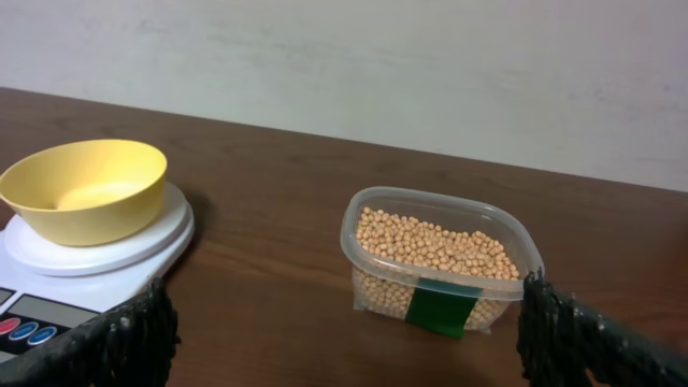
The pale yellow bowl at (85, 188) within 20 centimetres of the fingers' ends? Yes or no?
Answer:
no
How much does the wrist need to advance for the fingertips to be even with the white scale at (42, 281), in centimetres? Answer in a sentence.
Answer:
Along where the gripper points, the separation between its tips and the white scale at (42, 281) is 13.4 centimetres.
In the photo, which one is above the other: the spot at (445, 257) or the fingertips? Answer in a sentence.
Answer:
The spot at (445, 257) appears above the fingertips in the photo.
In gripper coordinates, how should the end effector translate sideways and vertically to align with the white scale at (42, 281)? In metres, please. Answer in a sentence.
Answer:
To line the gripper up with the white scale at (42, 281) in its own frame, it should move 0.224 metres left and 0.097 metres down.
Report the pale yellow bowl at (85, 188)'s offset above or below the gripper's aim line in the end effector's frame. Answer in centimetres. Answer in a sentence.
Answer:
The up/down move of the end effector in its own frame that lines it up with the pale yellow bowl at (85, 188) is 5.8 centimetres down.
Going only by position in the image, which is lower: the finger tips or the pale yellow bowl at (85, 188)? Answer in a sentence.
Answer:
In the image, the finger tips appear lower than the pale yellow bowl at (85, 188).
